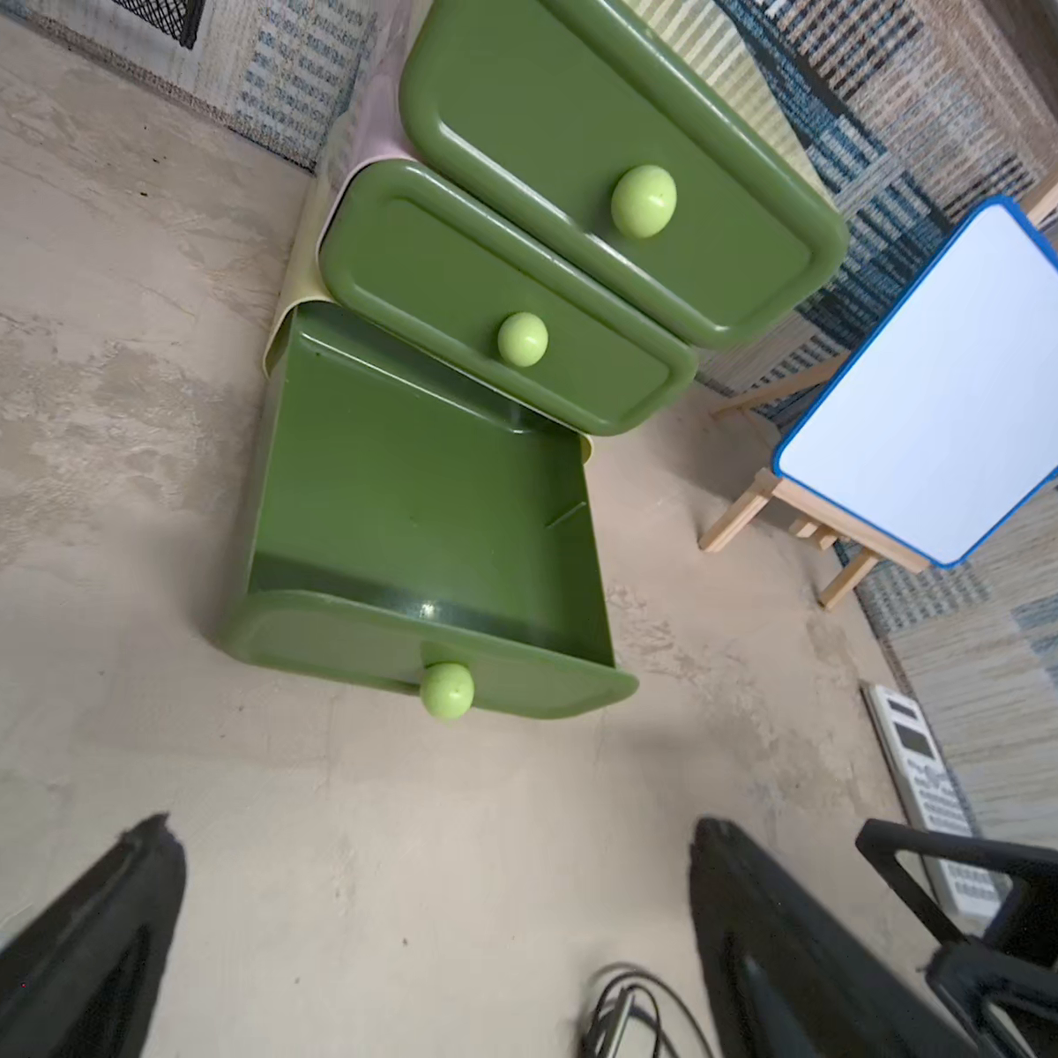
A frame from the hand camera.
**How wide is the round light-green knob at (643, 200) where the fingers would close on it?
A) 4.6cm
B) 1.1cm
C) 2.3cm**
C)

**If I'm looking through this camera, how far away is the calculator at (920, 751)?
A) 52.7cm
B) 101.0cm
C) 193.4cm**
A)

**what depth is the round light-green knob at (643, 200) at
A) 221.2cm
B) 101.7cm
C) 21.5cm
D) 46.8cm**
C)

